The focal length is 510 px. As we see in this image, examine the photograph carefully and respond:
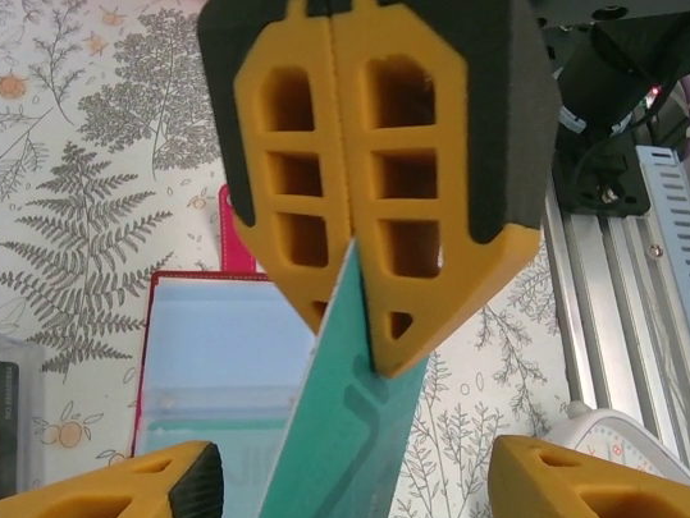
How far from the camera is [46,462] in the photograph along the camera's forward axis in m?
0.255

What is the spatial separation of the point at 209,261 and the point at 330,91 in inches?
10.02

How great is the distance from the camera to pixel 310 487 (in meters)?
0.076

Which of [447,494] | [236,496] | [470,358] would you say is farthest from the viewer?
[470,358]

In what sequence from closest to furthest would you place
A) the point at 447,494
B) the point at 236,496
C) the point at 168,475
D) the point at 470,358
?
the point at 168,475 → the point at 236,496 → the point at 447,494 → the point at 470,358

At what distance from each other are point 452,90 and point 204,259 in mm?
269

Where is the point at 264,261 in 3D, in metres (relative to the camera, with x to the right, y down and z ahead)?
(-0.016, 0.001, 0.097)

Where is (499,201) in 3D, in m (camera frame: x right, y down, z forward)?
(0.022, -0.008, 0.072)

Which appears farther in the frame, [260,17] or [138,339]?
[138,339]

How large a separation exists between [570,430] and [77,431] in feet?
0.862

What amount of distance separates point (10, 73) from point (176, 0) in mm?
138

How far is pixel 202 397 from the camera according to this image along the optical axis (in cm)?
27.3

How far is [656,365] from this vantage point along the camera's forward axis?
0.328 metres

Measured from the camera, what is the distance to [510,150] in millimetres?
70

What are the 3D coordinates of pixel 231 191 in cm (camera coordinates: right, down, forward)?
(-2.1, -1.3, 9.5)

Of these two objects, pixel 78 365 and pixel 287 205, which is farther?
pixel 78 365

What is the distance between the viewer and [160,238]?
31.9 centimetres

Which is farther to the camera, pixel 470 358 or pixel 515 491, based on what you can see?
pixel 470 358

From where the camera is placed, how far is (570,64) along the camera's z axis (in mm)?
370

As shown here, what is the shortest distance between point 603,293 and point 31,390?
1.182ft

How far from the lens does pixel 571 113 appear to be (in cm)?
38.1

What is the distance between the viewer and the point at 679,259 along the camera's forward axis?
0.367m

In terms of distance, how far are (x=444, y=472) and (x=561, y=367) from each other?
0.103 m
